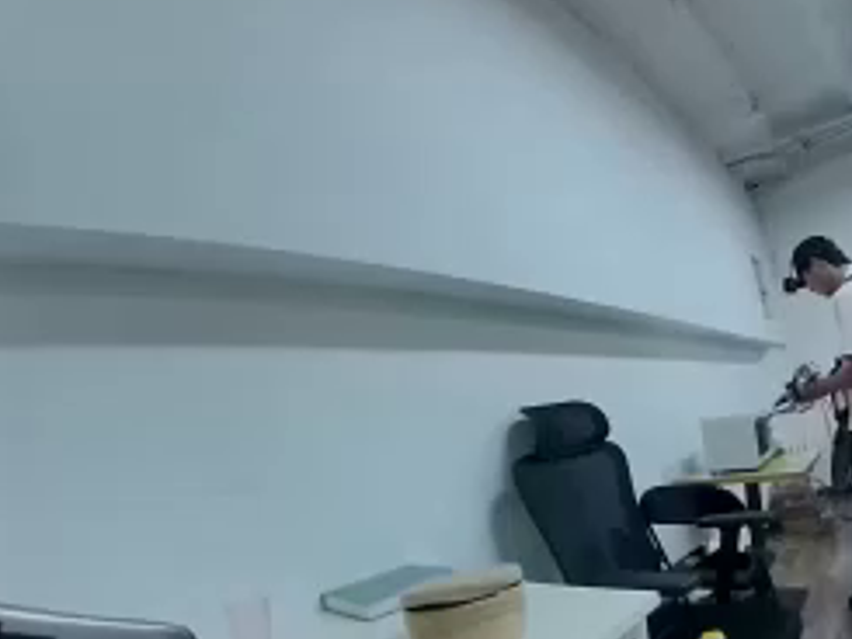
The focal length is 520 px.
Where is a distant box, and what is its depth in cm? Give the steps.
Position in the image: (464, 612)
Edge pixels: (405, 612), (523, 612)
Apparent size = 523 - 405 = 118 px
Real size: about 17.9 cm
Depth = focal length * real size / apparent size = 520 * 17.9 / 118 = 78.9 cm
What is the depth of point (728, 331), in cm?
310.9
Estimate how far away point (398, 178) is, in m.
1.253
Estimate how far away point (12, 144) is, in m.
0.638
